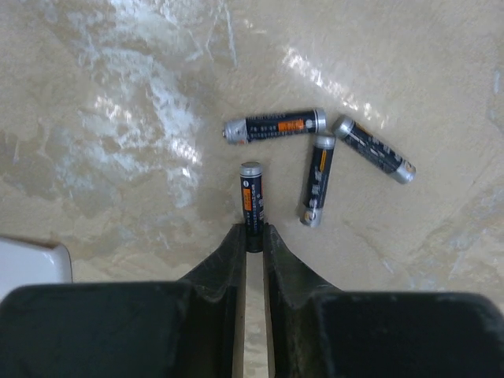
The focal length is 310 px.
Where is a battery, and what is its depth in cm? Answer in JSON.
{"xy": [246, 130], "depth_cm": 12.8}
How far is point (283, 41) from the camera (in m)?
0.123
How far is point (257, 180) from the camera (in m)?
0.135
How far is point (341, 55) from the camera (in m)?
0.125
